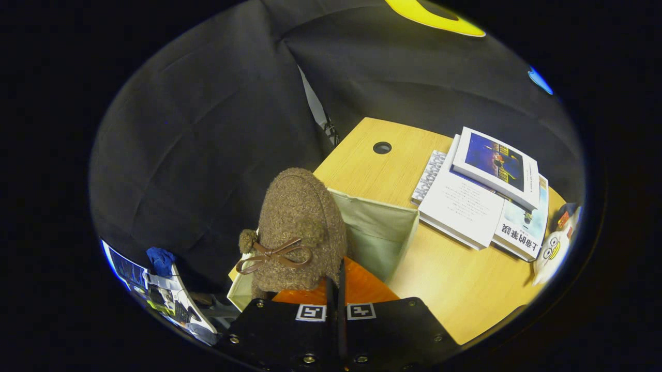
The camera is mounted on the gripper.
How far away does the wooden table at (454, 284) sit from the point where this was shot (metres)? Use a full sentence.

The estimated depth of the wooden table at (454, 284) from the camera is 0.227 m.

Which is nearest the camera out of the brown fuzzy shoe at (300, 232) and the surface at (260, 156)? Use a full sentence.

The brown fuzzy shoe at (300, 232) and the surface at (260, 156) differ in depth, and the closer of them is the brown fuzzy shoe at (300, 232).

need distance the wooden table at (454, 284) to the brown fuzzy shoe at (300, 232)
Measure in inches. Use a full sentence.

The actual distance between the wooden table at (454, 284) and the brown fuzzy shoe at (300, 232) is close to 13.3 in.

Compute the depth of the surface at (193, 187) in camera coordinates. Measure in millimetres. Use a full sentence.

The surface at (193, 187) is at a depth of 519 mm.

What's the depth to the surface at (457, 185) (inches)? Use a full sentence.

From where the picture was taken, the surface at (457, 185) is about 10.8 in away.

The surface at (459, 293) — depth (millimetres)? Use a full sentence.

The surface at (459, 293) sits 210 mm from the camera.

